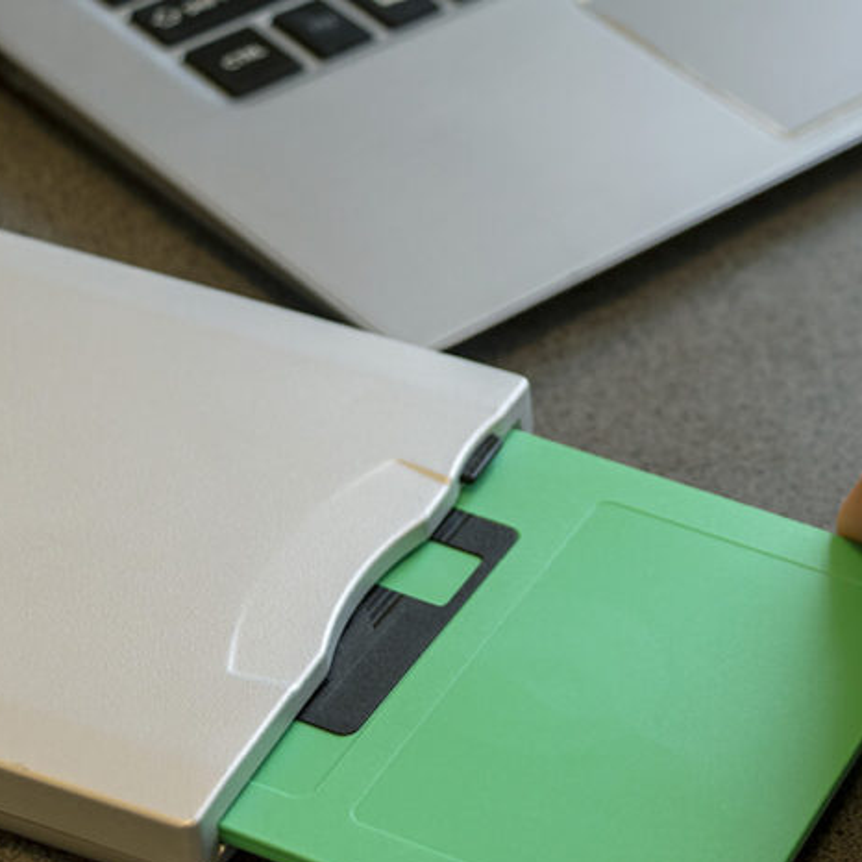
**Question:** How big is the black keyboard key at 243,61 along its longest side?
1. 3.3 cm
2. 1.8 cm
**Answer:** 2.

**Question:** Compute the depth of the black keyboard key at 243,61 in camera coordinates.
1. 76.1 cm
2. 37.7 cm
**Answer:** 2.

